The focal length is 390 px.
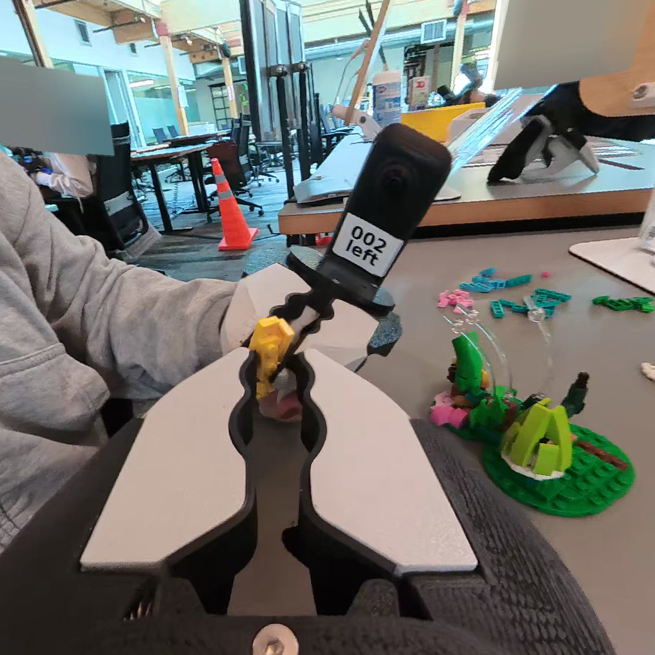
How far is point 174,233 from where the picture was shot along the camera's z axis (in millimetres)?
3991

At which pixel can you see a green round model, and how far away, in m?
(545, 456), 0.202 m

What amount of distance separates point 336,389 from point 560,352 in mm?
308

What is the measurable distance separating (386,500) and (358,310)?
0.152m

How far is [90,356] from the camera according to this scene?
354 millimetres

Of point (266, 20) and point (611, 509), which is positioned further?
point (266, 20)

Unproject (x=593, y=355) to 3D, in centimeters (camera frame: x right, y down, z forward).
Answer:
(20.9, 2.6, 34.3)

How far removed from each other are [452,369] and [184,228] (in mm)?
4313

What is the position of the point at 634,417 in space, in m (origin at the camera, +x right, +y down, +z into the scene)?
(0.195, 0.061, 0.275)

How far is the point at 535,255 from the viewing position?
56.3 cm

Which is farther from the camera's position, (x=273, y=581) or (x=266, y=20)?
(x=266, y=20)

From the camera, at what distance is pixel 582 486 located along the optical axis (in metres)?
0.214

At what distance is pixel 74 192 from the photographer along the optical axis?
213.2cm

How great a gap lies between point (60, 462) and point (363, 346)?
235 mm

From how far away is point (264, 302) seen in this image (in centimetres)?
17.1

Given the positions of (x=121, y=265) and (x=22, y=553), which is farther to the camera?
(x=121, y=265)

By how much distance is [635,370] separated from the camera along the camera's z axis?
322 mm

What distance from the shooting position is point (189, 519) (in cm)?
6.4
